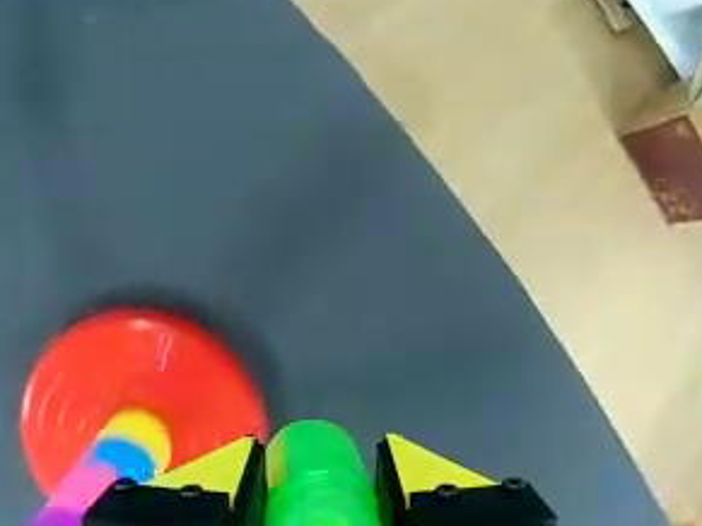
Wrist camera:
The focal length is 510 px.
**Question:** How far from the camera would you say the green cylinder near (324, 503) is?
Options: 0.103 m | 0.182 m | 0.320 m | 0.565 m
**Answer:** 0.103 m

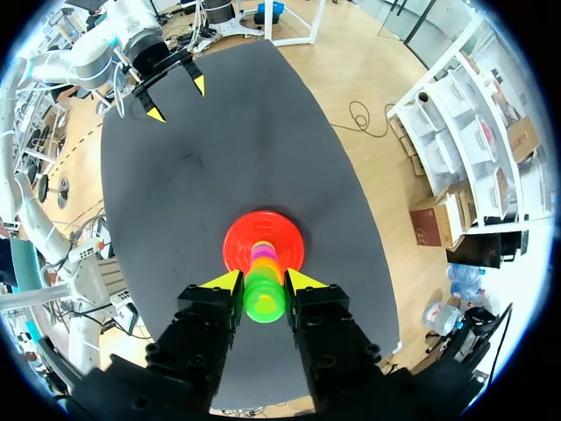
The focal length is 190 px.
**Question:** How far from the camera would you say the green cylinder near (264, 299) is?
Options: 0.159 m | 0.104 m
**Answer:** 0.104 m

